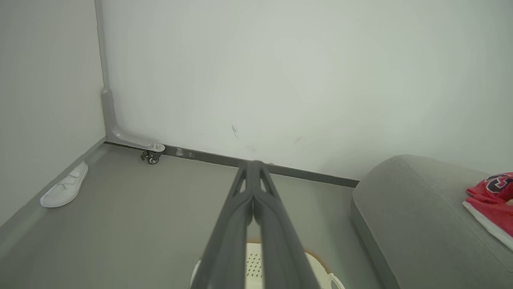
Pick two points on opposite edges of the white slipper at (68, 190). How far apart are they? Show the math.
Real size: about 6.0 cm
Edge pixels: (60, 181), (74, 197)
Size in the image = sqrt((74 - 60)^2 + (197 - 181)^2) = 21 px
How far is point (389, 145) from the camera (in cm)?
81.6
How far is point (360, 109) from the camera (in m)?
0.723
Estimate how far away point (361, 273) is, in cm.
58.0
